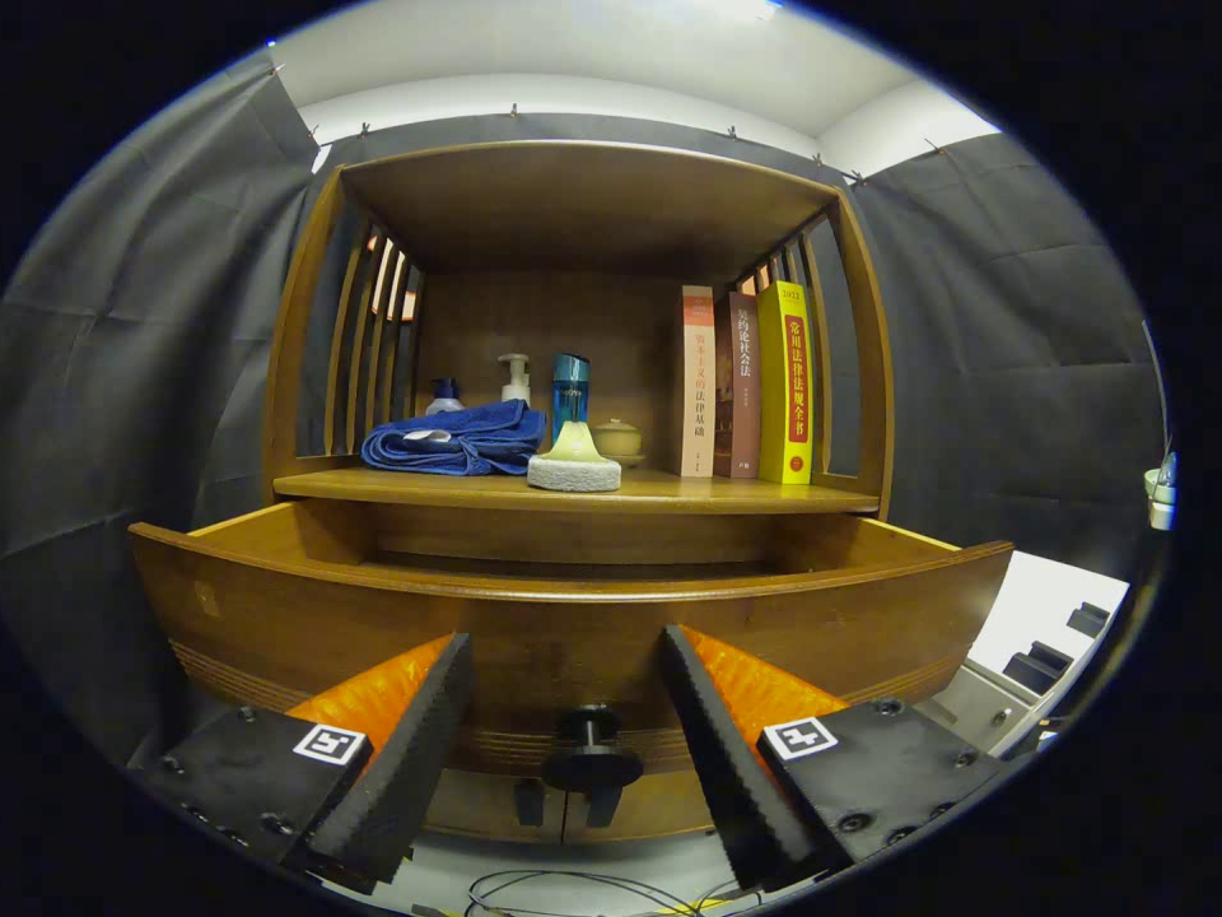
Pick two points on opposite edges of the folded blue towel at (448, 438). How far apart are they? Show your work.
True size ≈ 19.7 cm
Endpoints: (365, 441), (541, 436)
Size in pixels = sqrt((541 - 365)^2 + (441 - 436)^2) = 176 px
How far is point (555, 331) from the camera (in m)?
0.67
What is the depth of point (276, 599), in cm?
15.3
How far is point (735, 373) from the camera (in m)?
0.50
